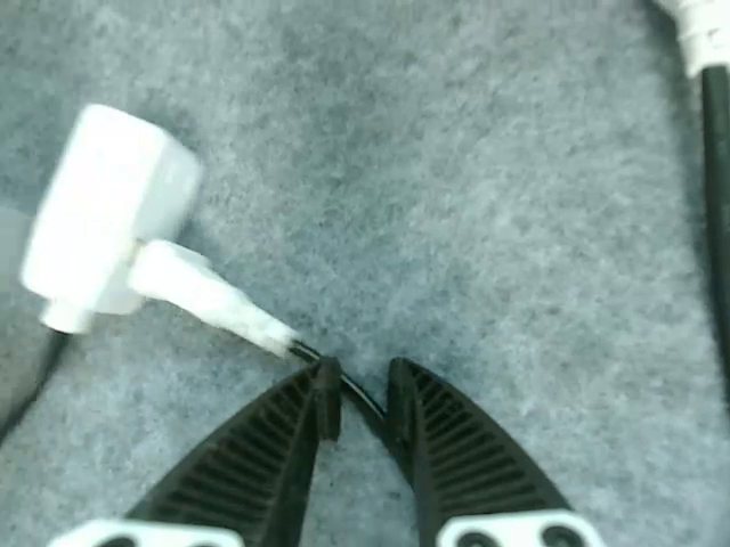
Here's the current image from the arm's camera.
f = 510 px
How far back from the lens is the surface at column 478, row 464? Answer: Depth: 9.1 centimeters.
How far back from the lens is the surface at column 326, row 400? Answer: Depth: 11.2 centimeters.
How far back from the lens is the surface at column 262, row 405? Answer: Depth: 10.3 centimeters.
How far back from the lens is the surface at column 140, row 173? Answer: Depth: 13.7 centimeters.
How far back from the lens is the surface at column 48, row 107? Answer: Depth: 16.9 centimeters.
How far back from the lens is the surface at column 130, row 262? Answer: Depth: 14.3 centimeters.
